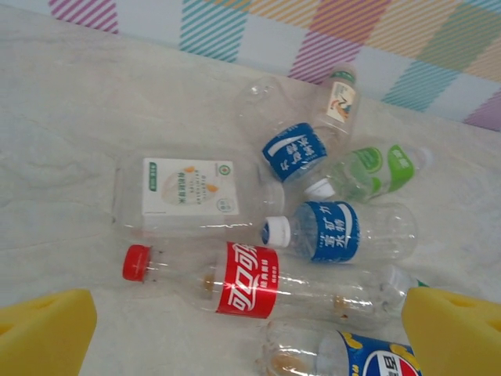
If a person carried the red-capped cola bottle at 246,290 to the green bottle at 376,167, would they be moving it farther from the camera or closer to the camera? Answer: farther
how far and which way, in camera directions (left/right, up/down, forward/back), is the white-capped blue bottle at 337,233 from the green bottle at 376,167? Give it in cm. Use signs: + is left and down and forward. Answer: [6.5, 6.7, -6.5]
Estimate from the photo: is the white-labelled bottle at 192,188 more than 10 centimeters from the gripper's fingertips in a straight line? Write 1 for yes and 0 for no. Answer: 1
Where is the red-capped cola bottle at 246,290 relative to the white-capped blue bottle at 337,233 in the image, left or right? Answer: left
For moving the red-capped cola bottle at 246,290 to the white-capped blue bottle at 337,233, state the direction in the image: up or down. Answer: up
